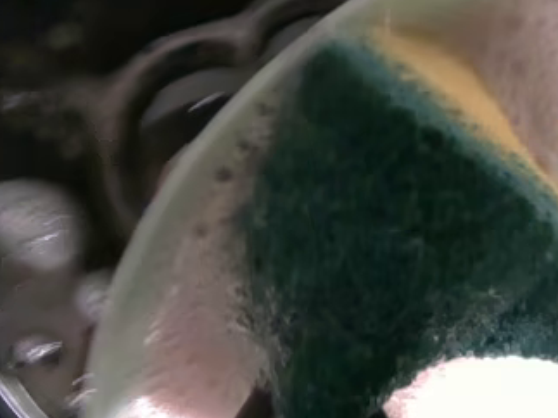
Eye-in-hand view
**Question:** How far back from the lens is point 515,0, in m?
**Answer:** 0.074 meters

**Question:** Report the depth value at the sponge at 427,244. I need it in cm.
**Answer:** 7.7 centimeters

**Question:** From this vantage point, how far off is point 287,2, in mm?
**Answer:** 75 millimeters

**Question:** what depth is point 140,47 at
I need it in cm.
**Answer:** 8.0 centimeters

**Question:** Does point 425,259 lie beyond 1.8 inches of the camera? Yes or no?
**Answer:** yes

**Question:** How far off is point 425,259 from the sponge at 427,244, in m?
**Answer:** 0.002 meters

